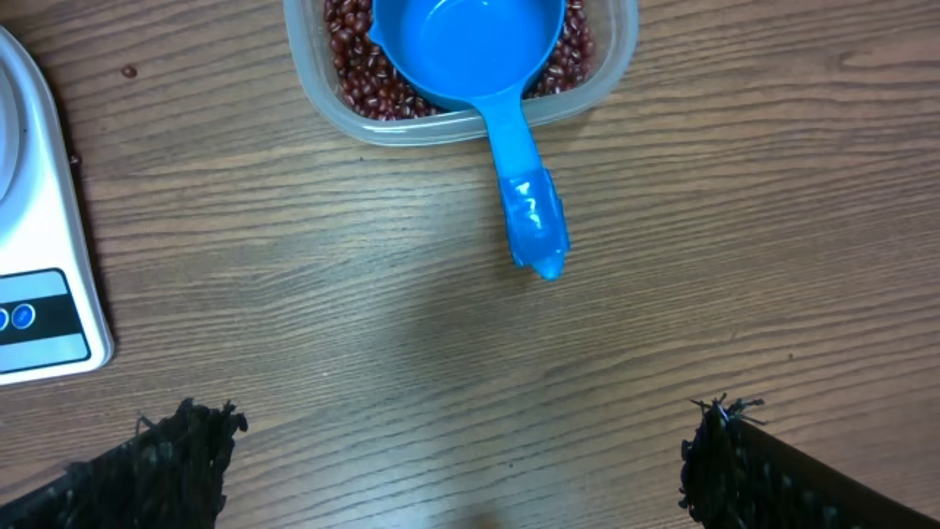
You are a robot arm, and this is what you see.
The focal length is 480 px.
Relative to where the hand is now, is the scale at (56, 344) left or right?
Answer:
left
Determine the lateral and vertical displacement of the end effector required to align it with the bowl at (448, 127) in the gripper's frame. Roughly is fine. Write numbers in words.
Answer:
one centimetre left, then four centimetres up
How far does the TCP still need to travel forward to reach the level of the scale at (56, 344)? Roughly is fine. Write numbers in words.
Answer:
fifteen centimetres
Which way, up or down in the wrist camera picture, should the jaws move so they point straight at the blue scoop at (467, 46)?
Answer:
up
